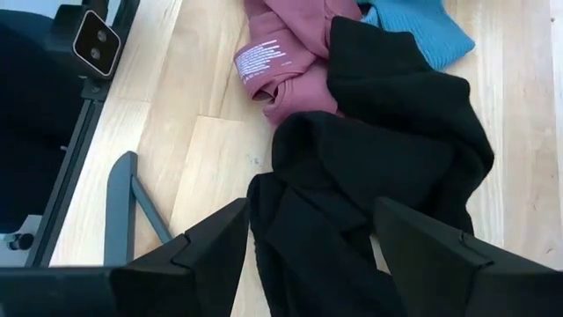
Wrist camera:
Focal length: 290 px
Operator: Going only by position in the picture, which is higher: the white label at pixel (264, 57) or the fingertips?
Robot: the white label at pixel (264, 57)
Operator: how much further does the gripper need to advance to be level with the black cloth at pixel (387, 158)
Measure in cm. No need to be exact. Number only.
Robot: 9
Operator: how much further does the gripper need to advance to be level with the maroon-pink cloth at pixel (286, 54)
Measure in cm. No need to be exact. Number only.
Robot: 16
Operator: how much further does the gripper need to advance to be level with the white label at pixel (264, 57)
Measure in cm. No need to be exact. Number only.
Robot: 16
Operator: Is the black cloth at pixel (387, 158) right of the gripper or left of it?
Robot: right
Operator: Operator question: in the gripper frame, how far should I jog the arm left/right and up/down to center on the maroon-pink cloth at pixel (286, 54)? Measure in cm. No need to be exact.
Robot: left: 1, then up: 5
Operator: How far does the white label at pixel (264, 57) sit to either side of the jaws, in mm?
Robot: left: 26
